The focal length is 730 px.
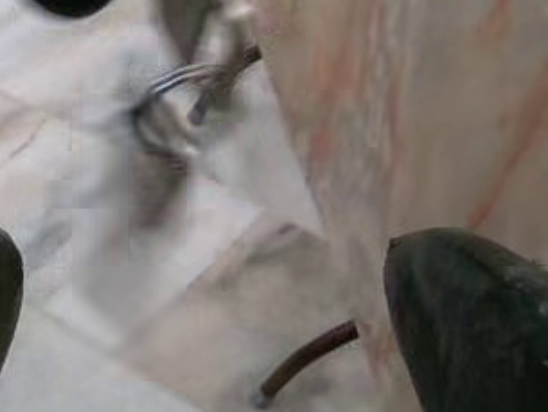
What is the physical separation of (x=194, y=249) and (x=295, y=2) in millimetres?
367

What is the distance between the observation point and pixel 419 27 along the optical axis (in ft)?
1.93

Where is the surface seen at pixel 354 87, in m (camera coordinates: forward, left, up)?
(0.696, -0.074, 0.110)

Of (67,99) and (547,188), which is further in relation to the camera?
(67,99)

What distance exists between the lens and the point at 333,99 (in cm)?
74.3

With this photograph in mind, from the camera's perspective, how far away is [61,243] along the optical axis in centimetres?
98.0

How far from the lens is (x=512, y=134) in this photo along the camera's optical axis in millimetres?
492

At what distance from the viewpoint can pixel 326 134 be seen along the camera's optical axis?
29.90 inches

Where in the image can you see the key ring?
(191, 92)

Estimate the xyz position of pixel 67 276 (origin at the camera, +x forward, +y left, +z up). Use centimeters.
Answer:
(95.0, 28.0, -9.6)

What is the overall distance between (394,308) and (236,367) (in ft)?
2.73

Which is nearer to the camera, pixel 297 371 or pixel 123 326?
pixel 297 371

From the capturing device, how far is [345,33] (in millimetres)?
712

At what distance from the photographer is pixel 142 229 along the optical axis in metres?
1.01

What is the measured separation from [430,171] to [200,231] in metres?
0.50

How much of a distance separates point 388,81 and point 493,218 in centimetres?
17.4

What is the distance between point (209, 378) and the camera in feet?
2.94

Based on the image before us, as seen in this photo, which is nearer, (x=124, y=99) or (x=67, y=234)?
(x=67, y=234)
